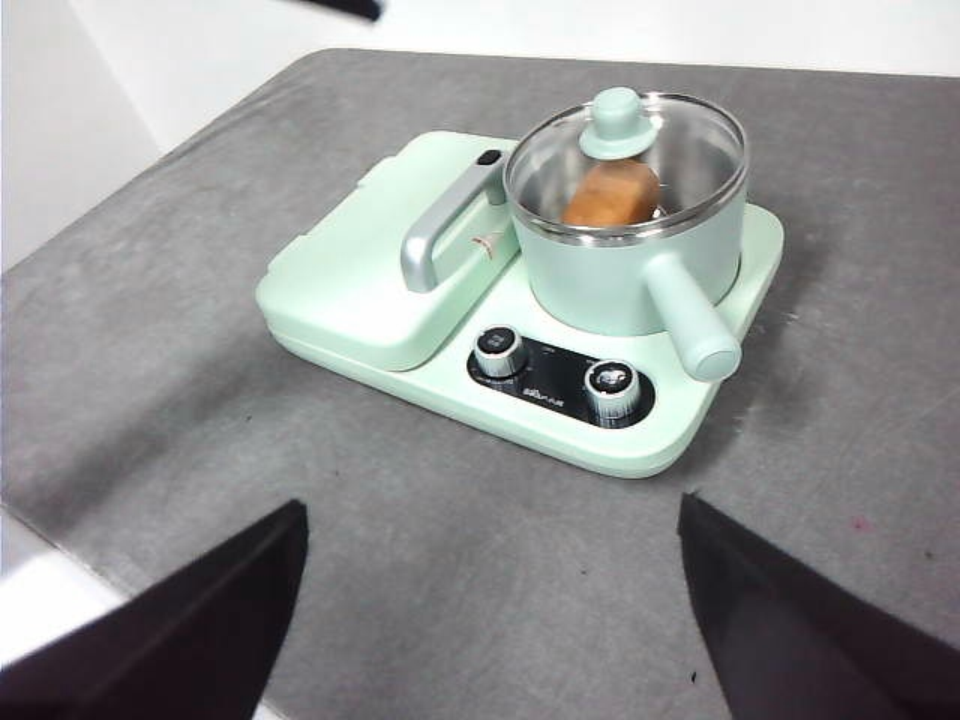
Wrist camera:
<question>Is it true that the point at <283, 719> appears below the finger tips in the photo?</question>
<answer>Yes.</answer>
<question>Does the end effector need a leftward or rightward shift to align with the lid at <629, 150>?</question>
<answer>To center on the lid at <629, 150>, the arm must translate right.</answer>
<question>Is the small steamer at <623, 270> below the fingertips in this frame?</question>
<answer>No.</answer>
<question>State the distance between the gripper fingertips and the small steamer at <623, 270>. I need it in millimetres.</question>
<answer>The distance separating the small steamer at <623, 270> from the fingertips is 316 millimetres.</answer>
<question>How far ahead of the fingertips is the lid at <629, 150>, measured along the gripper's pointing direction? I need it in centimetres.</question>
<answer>Only counting the approach direction, the lid at <629, 150> is forward of the fingertip plane by 33.9 centimetres.</answer>
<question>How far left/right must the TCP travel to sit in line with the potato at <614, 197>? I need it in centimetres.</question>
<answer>Laterally, the potato at <614, 197> lies away from the gripper tips by 7.8 centimetres to the right.</answer>
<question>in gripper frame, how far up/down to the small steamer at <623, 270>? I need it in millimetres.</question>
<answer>The gripper's vertical error to the small steamer at <623, 270>, expressed in its own frame, is 29 millimetres down.</answer>
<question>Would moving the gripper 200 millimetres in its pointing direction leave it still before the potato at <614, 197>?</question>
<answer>yes</answer>
